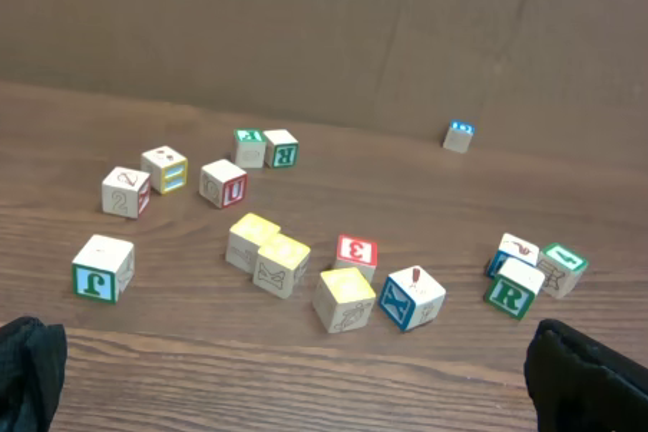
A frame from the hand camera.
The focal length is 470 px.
Does reaching the number block at (102, 263) mean moving the hand left or right?
=> Left
how far do the fingers have to go forward to get to the number block at (102, 263)
=> Approximately 6.9 in
